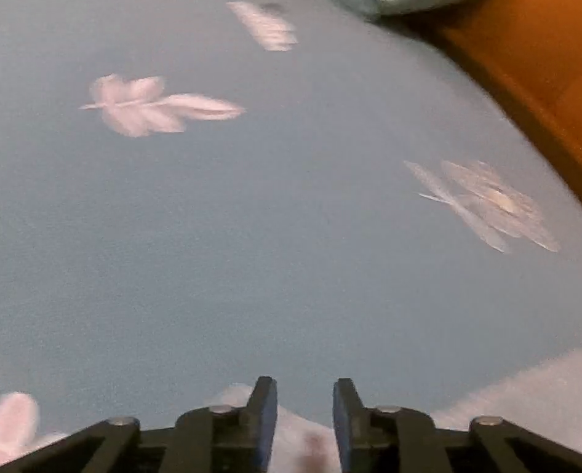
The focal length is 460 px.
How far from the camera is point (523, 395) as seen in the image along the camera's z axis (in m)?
0.257

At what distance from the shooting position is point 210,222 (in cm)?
26.8

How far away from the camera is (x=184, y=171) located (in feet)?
0.946

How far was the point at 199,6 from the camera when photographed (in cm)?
50.2

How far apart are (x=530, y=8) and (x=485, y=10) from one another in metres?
0.099

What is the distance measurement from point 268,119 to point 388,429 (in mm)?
318

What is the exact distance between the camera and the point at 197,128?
12.83 inches

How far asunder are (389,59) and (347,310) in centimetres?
52.3

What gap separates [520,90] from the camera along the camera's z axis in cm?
75.5

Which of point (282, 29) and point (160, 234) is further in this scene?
point (282, 29)

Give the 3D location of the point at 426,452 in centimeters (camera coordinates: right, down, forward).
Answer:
(2.5, 4.0, 7.7)

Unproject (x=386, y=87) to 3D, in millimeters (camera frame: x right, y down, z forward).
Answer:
(122, -195, 568)

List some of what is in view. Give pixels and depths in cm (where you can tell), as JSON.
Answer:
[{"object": "blue flowered bed sheet", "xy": [127, 234], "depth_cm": 23.5}, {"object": "pale lilac-white garment", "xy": [557, 406]}]

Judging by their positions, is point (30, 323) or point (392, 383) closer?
point (30, 323)

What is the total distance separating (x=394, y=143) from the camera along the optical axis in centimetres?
45.9

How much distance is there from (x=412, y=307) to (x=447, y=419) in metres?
0.084

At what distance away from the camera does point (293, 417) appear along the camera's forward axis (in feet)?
0.641

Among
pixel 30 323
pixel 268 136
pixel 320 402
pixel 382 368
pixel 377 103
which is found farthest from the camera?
pixel 377 103
